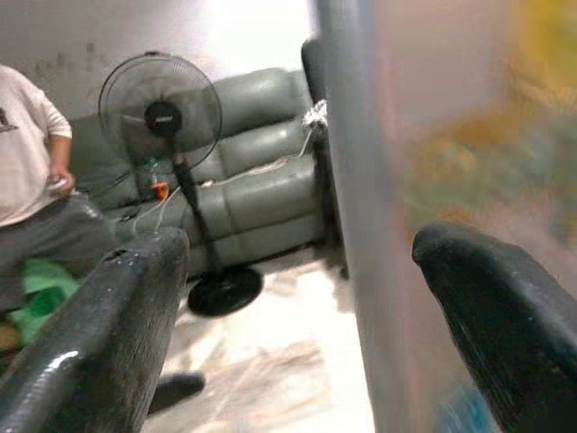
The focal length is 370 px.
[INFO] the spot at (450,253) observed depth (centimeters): 8
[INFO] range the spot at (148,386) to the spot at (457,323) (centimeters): 7
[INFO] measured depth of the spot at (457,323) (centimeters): 8
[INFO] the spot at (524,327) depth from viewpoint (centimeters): 6
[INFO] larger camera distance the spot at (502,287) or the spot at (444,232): spot at (444,232)
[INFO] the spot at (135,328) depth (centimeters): 7
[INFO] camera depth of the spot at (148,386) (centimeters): 7
